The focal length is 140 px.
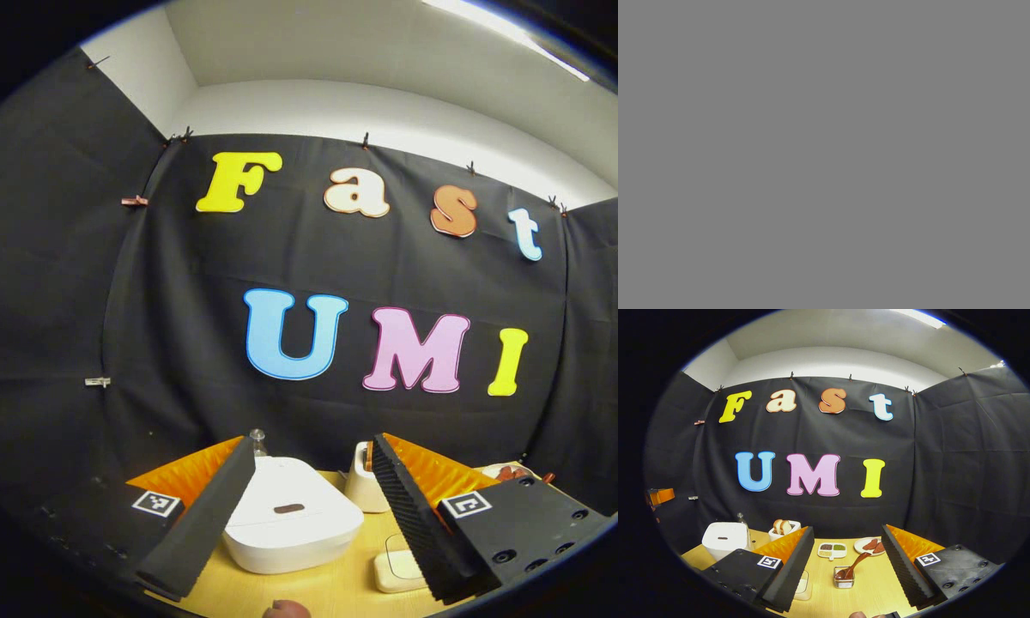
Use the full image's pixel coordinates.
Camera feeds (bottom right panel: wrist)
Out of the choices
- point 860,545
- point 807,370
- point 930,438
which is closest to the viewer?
point 860,545

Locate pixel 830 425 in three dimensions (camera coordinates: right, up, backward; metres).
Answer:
(0.039, 0.304, -0.953)

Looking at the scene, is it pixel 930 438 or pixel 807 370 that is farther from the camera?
pixel 807 370

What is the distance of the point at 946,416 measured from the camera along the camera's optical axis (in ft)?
2.148

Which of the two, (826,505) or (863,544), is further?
(826,505)

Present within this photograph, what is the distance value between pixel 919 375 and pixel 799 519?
7.741 ft

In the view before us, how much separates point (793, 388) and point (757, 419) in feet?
1.333

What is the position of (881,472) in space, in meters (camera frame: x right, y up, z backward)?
(0.405, -0.078, -0.917)

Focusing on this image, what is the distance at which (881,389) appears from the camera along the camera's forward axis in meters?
1.059

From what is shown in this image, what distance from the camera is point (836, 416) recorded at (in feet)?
3.208

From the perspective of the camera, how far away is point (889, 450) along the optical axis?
3.105 ft

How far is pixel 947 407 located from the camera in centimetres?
62.8

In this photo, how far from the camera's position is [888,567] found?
1.337 feet

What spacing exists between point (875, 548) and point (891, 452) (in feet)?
2.503

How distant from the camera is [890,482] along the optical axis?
2.983ft

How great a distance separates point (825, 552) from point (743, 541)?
1.385 ft

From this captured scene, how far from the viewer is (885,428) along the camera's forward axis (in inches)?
38.64

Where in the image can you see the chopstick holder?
(844, 582)
